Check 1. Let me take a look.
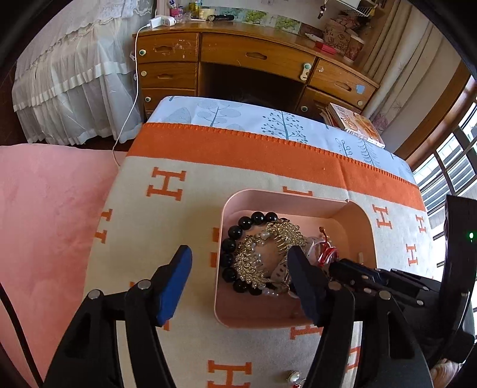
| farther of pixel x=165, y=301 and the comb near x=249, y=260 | the comb near x=249, y=260 |
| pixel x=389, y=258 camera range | 21 centimetres |
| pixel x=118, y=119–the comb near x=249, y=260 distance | 108 centimetres |
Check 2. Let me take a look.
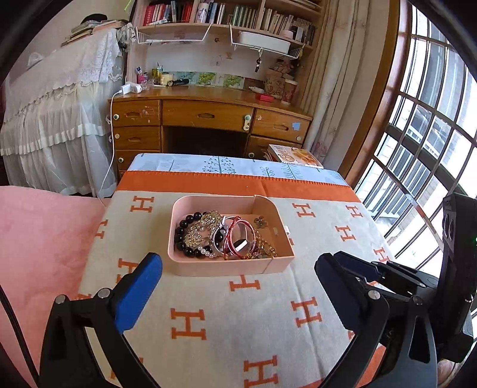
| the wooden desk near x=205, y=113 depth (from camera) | 88 centimetres |
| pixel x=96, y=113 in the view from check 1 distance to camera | 77 centimetres |
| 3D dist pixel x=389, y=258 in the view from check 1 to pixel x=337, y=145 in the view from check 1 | 23 centimetres |
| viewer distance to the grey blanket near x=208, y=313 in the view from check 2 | 21 centimetres |
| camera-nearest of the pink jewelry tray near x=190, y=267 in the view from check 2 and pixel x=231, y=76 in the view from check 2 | the pink jewelry tray near x=190, y=267 in the view from check 2 |
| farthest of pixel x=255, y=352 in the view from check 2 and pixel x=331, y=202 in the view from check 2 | pixel x=331, y=202 in the view from check 2 |
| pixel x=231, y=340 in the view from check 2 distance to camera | 19 centimetres |
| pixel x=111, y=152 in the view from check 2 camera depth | 99 centimetres |
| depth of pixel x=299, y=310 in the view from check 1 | 17 centimetres |
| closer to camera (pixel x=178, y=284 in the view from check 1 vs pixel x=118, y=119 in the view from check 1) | pixel x=178, y=284 in the view from check 1 |
